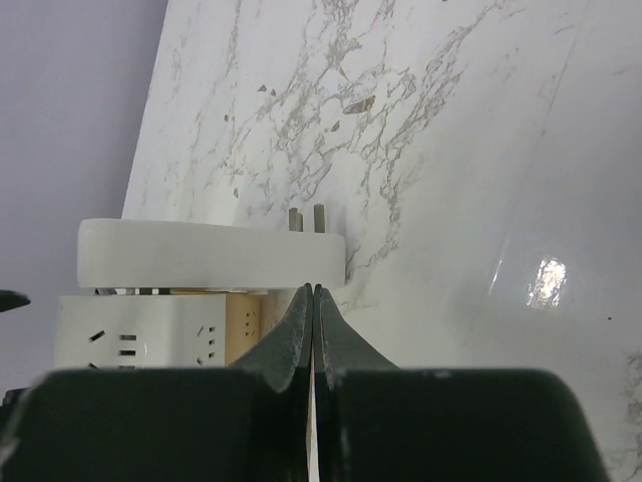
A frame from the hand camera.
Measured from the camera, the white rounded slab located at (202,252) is 18.3 centimeters away.
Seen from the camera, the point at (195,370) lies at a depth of 3.5 centimeters.
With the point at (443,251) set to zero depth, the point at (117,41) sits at 39.9 centimeters.
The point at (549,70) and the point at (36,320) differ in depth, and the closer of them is the point at (549,70).
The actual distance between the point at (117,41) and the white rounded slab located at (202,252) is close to 56.4 centimeters.
